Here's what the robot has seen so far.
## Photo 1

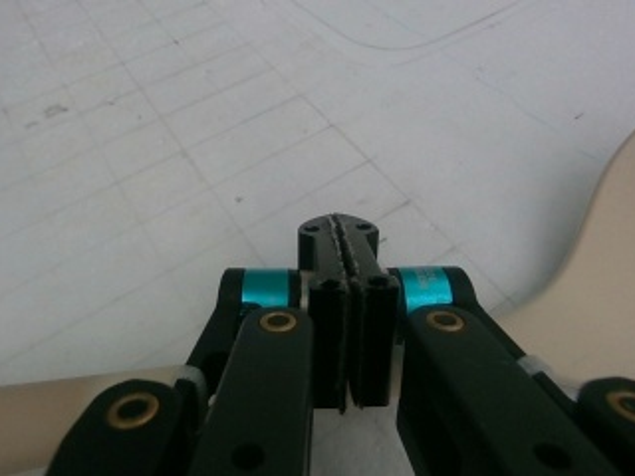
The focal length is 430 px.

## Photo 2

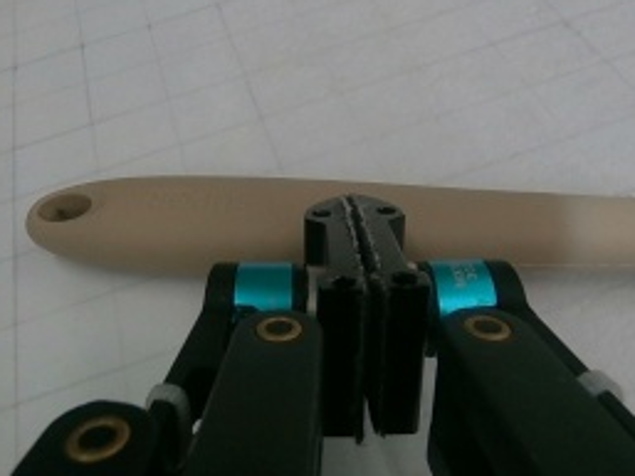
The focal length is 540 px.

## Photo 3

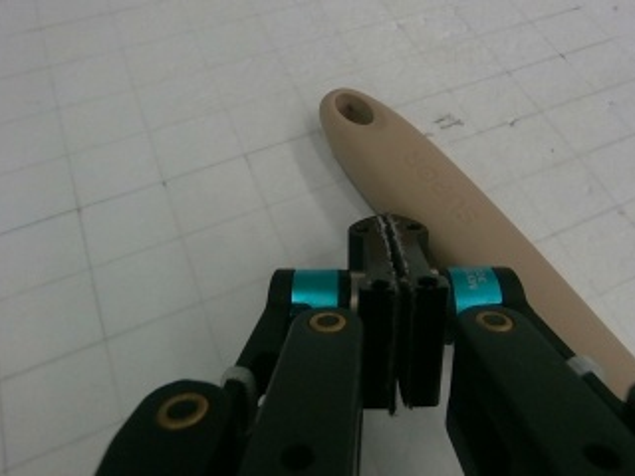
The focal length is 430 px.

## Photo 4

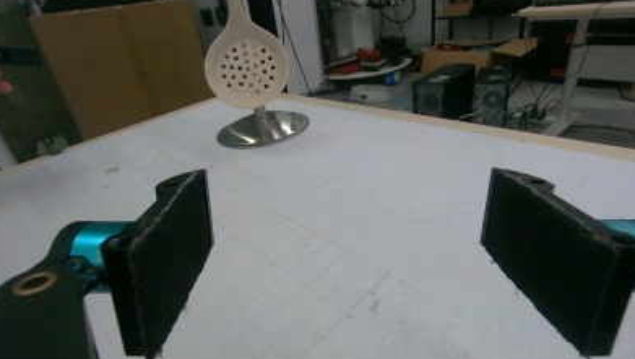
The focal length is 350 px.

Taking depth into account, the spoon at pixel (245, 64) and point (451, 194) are 13.2 inches apart.
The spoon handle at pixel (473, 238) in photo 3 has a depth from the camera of 3.6 inches.
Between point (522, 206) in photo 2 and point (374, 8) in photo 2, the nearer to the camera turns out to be point (522, 206) in photo 2.
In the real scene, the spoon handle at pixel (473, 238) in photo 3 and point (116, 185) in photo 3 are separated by 3.9 inches, point to point.
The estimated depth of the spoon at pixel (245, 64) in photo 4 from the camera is 19.7 inches.
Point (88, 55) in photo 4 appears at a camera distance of 64.9 inches.
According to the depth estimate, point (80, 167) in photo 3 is 5.1 inches from the camera.
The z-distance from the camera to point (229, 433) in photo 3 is 2.1 inches.
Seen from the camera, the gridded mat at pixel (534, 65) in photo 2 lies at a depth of 6.0 inches.
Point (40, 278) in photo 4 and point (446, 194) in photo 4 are 12.8 inches apart.
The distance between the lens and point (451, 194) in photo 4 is 13.2 inches.
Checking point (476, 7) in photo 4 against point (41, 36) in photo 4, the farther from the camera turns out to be point (476, 7) in photo 4.
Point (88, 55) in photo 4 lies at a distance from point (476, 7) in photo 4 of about 109.7 inches.
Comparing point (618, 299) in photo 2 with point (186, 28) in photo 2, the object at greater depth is point (186, 28) in photo 2.
